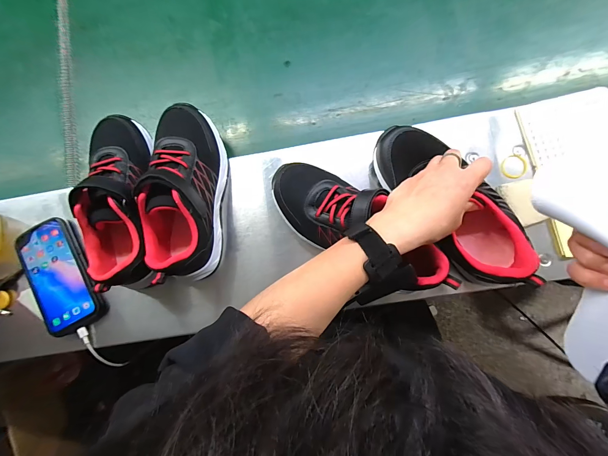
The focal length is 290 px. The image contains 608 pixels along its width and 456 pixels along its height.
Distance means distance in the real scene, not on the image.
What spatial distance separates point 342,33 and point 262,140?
0.699 ft

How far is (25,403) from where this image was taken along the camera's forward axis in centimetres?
74.4

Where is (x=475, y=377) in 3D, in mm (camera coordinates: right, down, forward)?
(98, 86, 164)

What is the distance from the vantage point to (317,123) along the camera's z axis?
17.41 inches

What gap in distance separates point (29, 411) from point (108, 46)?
0.91 metres

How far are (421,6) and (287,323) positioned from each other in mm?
520

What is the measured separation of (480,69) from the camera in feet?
1.43

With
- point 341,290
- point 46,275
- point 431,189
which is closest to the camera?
point 341,290

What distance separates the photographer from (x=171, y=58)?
469 millimetres

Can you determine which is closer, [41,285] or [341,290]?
[341,290]

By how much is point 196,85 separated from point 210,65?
40 millimetres

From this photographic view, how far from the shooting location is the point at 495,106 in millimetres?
427

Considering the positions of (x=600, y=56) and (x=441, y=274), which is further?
(x=600, y=56)

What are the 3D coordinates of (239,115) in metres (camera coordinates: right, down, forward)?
(-0.103, -0.180, 0.457)

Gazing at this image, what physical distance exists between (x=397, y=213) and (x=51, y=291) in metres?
0.49

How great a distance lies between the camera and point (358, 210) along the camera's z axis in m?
0.32

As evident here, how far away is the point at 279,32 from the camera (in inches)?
18.20

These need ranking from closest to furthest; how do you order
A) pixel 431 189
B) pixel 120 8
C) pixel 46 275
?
pixel 431 189, pixel 46 275, pixel 120 8

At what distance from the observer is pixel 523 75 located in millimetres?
430

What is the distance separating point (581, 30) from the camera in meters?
0.43

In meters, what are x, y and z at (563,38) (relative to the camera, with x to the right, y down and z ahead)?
(0.391, -0.285, 0.431)

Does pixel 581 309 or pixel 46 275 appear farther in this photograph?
pixel 46 275

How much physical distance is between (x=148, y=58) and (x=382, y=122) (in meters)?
0.39
